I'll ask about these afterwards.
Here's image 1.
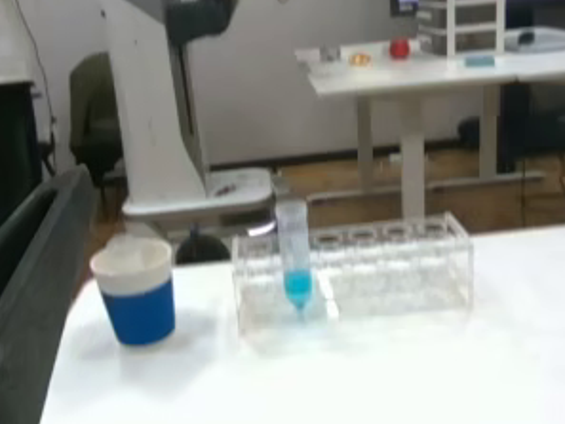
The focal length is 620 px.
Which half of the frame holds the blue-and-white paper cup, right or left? left
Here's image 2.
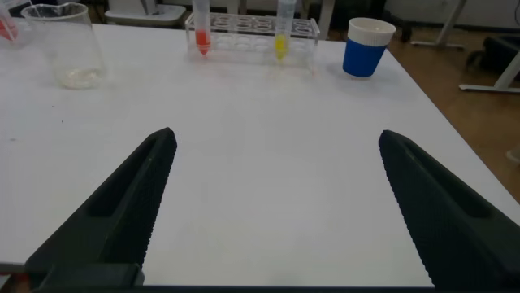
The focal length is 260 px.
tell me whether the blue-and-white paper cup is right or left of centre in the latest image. right
